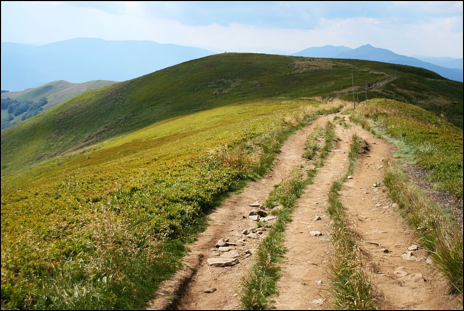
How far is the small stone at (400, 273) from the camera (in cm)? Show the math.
Opposite edges: (393, 273), (408, 273)
Physical size: about 38.0 cm
Apparent size = 408 - 393 = 15 px
Focal length: about 310 px
Distance = focal length * physical size / apparent size = 310 * 38.0 / 15 = 785.3 cm
